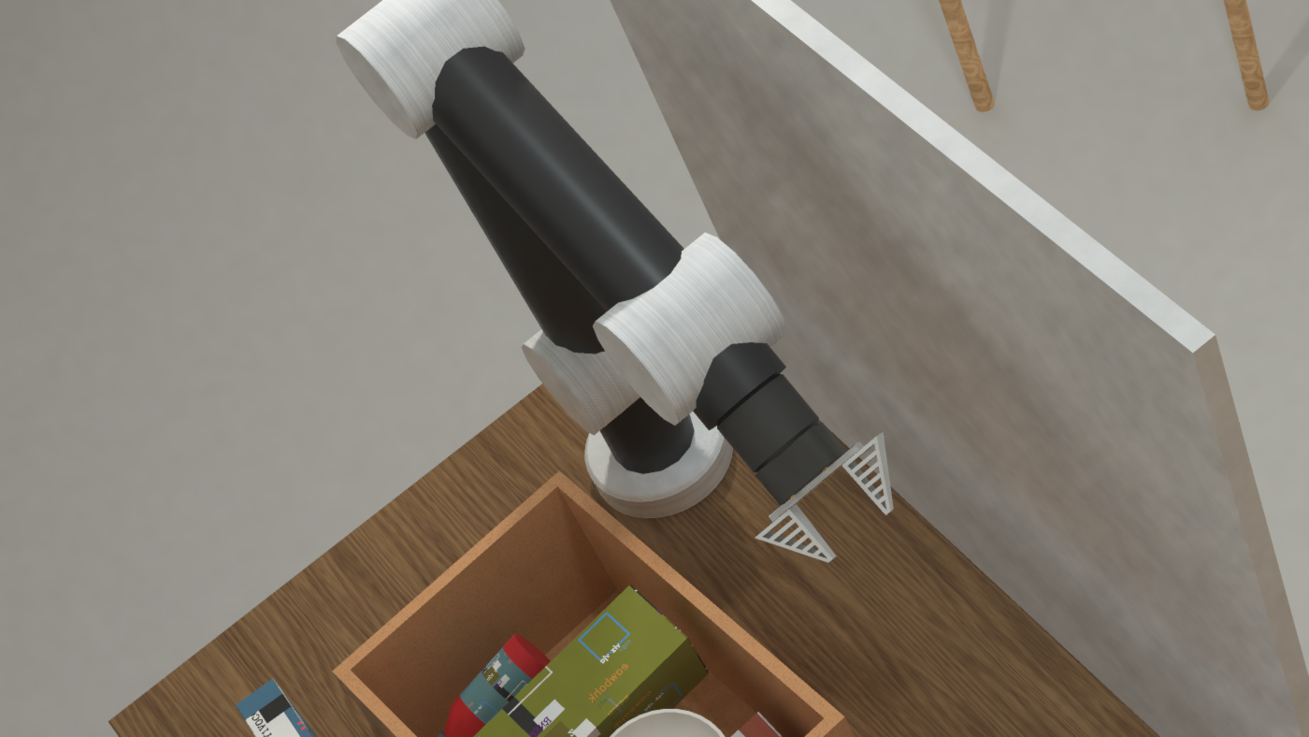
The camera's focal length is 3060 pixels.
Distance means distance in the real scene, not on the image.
d(point (568, 586), point (418, 68)): 0.54 metres
point (418, 68) vs point (21, 352) closest: point (418, 68)
point (568, 586) distance from lens: 2.72 metres
line length point (288, 720) to point (424, 163): 2.02 metres
